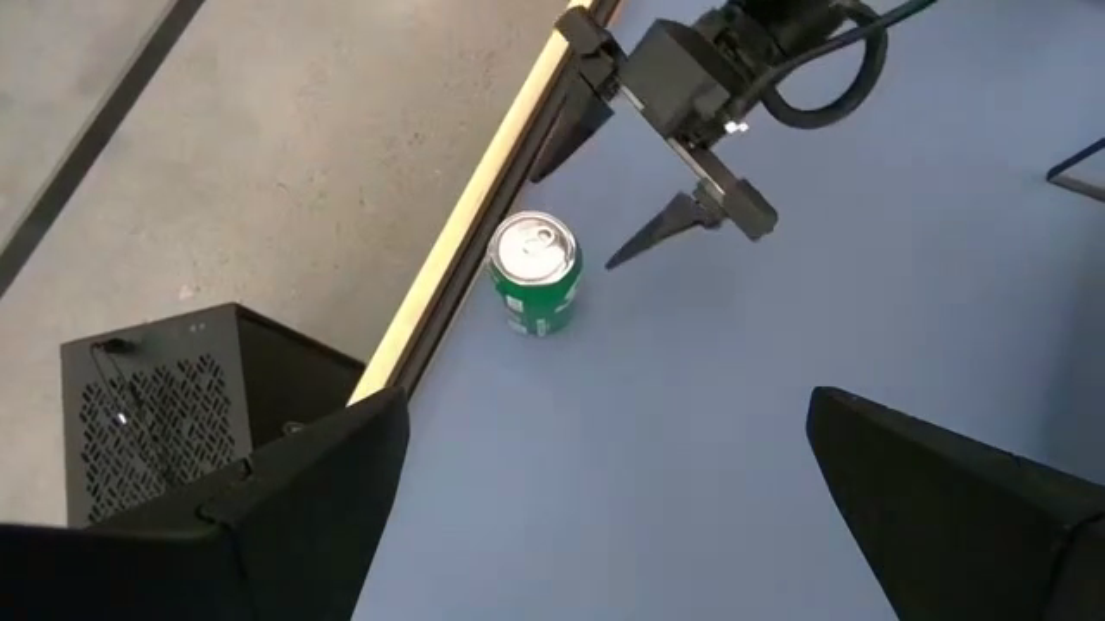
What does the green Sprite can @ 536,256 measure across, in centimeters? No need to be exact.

6 centimeters

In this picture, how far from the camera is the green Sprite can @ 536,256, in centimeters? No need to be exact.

38 centimeters

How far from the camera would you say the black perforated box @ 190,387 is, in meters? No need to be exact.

0.75 meters

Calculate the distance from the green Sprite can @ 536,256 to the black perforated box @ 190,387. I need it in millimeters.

624 millimeters

